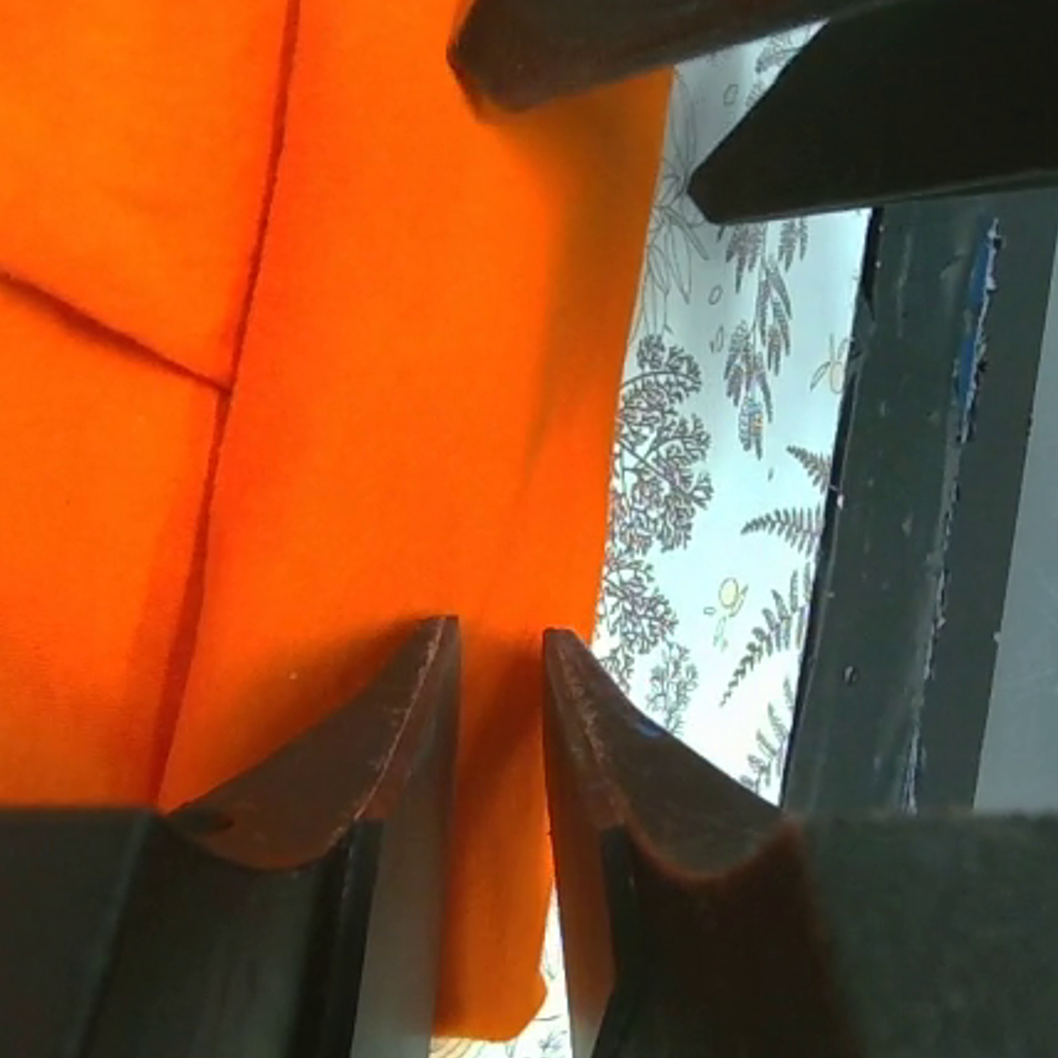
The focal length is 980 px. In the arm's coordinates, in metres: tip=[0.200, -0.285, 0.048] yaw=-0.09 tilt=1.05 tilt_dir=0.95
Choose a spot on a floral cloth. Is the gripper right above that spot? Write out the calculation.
Floral cloth: pixel (737, 360)
Where the gripper would land: (482, 644)
Offset right in the picture ≈ 0.101 m
Offset up in the picture ≈ 0.056 m
Picture right, in the arm's axes = (cos(yaw), sin(yaw)) = (cos(-0.09), sin(-0.09)) = (0.996, -0.090)
Picture up, in the arm's axes = (-sin(yaw), cos(yaw)) = (0.090, 0.996)
Move = offset right * picture right + offset up * picture up = 0.101 * (0.996, -0.090) + 0.056 * (0.090, 0.996) = (0.106, 0.047) m
New position = tip + move = (0.200, -0.285) + (0.106, 0.047) = (0.306, -0.238) m
Distance to move = sqrt(0.106^2 + 0.047^2) = 0.116 m
Lined up (within 0.02 m)? 0.116 >= 0.02, so no
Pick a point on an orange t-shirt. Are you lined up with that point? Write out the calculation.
Orange t-shirt: pixel (174, 348)
Where the gripper would land: (482, 644)
Offset right in the picture ≈ -0.043 m
Offset up in the picture ≈ 0.043 m
Picture right, in the arm's axes = (cos(yaw), sin(yaw)) = (cos(-0.09), sin(-0.09)) = (0.996, -0.090)
Picture up, in the arm's axes = (-sin(yaw), cos(yaw)) = (0.090, 0.996)
Move = offset right * picture right + offset up * picture up = -0.043 * (0.996, -0.090) + 0.043 * (0.090, 0.996) = (-0.039, 0.047) m
New position = tip + move = (0.200, -0.285) + (-0.039, 0.047) = (0.161, -0.238) m
Distance to move = sqrt((-0.039)^2 + 0.047^2) = 0.061 m
Lined up (within 0.02 m)? 0.061 >= 0.02, so no
